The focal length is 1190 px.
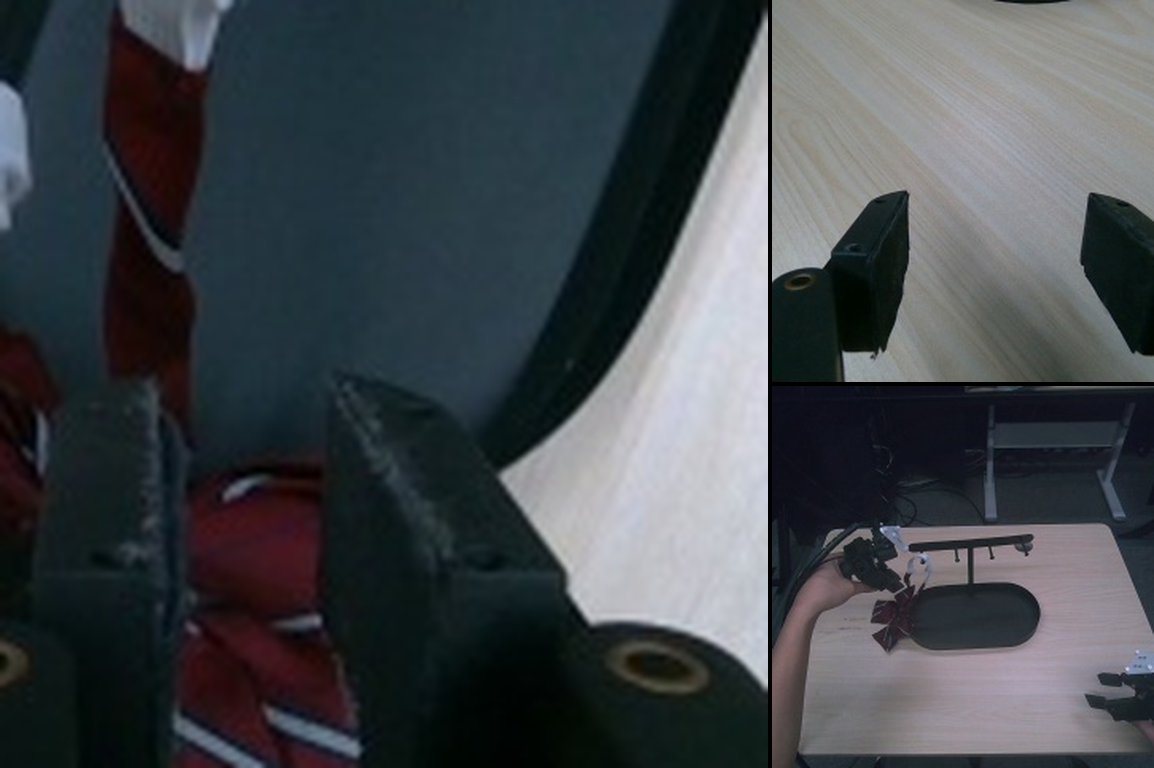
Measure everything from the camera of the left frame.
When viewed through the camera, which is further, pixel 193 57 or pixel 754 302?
pixel 754 302

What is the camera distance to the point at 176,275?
0.172 meters

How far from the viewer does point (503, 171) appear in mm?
273

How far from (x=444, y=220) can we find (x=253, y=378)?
55 millimetres

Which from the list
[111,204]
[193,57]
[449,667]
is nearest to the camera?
[449,667]

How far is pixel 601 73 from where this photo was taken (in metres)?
0.278

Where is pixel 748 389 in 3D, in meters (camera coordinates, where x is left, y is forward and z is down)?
(-0.076, 0.275, 0.001)

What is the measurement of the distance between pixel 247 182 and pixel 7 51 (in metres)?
0.064

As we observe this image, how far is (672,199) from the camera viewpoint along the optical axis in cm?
27.7

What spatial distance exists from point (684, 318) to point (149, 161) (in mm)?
156

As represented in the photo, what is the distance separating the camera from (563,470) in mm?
270

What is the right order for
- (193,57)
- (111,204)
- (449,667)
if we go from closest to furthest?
(449,667) < (193,57) < (111,204)

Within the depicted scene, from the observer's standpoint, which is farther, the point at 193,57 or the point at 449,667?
the point at 193,57

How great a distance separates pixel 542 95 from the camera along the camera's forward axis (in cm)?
27.6

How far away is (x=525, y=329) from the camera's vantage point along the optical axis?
0.270 m

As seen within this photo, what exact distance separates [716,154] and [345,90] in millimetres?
82

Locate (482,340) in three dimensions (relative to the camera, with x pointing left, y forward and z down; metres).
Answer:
(-0.020, 0.269, -0.009)

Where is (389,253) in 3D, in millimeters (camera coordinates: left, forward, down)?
(0, 269, -29)

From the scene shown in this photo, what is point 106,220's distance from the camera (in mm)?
264

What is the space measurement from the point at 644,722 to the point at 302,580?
15.1 cm

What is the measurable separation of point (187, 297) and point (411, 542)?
10.2cm

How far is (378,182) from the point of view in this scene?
0.270 meters
